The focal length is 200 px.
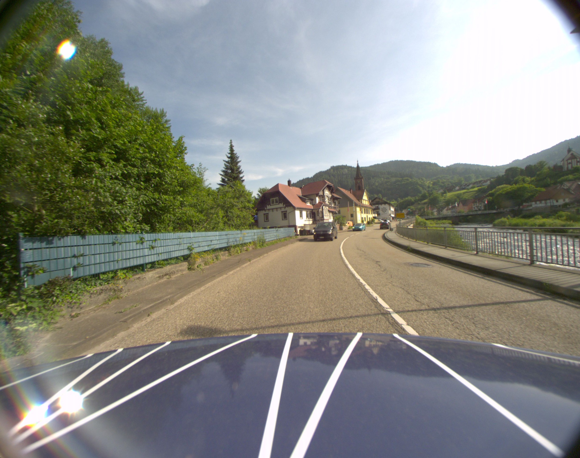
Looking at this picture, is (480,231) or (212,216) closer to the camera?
(480,231)

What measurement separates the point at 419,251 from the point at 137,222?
1310 centimetres

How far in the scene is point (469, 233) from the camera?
934 centimetres

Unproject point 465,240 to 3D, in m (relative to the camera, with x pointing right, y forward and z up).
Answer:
(8.29, 9.70, -0.44)

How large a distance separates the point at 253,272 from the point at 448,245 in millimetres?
10721

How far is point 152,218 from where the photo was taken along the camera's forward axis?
7180 millimetres

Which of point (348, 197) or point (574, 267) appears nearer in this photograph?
point (574, 267)

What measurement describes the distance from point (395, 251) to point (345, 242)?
6.42 meters

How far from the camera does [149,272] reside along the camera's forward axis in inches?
226

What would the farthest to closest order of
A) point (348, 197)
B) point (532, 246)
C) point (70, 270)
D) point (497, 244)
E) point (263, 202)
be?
1. point (348, 197)
2. point (263, 202)
3. point (497, 244)
4. point (532, 246)
5. point (70, 270)

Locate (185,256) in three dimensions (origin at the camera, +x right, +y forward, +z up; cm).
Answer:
(-376, 726, -90)

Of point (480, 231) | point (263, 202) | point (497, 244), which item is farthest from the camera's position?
point (263, 202)

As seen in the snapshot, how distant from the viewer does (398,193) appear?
35.7 meters

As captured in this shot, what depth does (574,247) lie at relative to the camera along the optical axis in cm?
558

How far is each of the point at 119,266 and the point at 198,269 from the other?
3.00 metres

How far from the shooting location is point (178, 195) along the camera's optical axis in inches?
325

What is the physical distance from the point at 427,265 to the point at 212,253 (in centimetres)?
977

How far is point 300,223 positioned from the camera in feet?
117

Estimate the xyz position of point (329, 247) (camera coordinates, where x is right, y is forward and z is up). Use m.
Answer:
(2.92, 15.60, -1.21)

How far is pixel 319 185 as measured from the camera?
41750 millimetres

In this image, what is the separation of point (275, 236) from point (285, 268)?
34.2 feet

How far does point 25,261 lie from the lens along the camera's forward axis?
10.4 feet

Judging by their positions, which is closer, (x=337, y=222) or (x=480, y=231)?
(x=480, y=231)
